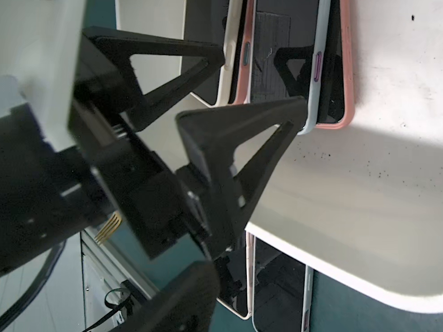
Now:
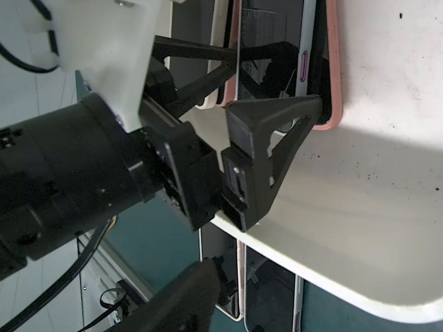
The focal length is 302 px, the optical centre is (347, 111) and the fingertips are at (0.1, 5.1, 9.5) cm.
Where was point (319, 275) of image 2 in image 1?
[332, 266]
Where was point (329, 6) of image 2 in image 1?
[343, 9]
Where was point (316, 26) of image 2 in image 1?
[329, 27]
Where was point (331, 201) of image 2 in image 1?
[342, 198]
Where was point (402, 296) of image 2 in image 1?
[417, 287]
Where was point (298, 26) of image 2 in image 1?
[312, 27]
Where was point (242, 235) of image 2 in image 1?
[256, 230]
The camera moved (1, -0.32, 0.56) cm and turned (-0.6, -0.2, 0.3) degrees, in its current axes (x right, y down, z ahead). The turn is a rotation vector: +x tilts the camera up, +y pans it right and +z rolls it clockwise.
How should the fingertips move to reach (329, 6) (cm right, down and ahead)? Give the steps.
In image 1: (343, 9)
Lens distortion: small
Corrected for the turn = (343, 9) rotated by (0.6, 0.2, -0.3) degrees = (343, 5)
Parallax in x = 343 - 329 = 14 px
Pixels from centre = 343 - 347 = -4 px
Depth = (focal length × move right - pixels from centre × move ahead) / parallax = (302 × 1 - (-4) × 0.56) / 14 = (302 - (-2.24)) / 14 = 304.24 / 14 = 21.7 cm
Right of the camera ≈ -1.3 cm
Down from the camera ≈ -7.0 cm
From the fingertips = (right, down, depth) - fingertips = (-1.3, -7.0, 21.7) - (0.1, 5.1, 9.5) = (-1.4, -12.1, 12.2) cm
Would the fingertips close on that exact spot? no
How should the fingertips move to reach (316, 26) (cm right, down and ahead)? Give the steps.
In image 1: (329, 27)
Lens distortion: small
Corrected for the turn = (329, 27) rotated by (0.6, 0.2, -0.3) degrees = (330, 24)
Parallax in x = 330 - 316 = 14 px
Pixels from centre = 330 - 347 = -17 px
Depth = (focal length × move right - pixels from centre × move ahead) / parallax = (302 × 1 - (-17) × 0.56) / 14 = (302 - (-9.52)) / 14 = 311.52 / 14 = 22.3 cm
Right of the camera ≈ -2.3 cm
Down from the camera ≈ -5.9 cm
From the fingertips = (right, down, depth) - fingertips = (-2.3, -5.9, 22.3) - (0.1, 5.1, 9.5) = (-2.4, -11.0, 12.8) cm
Would the fingertips close on that exact spot? no
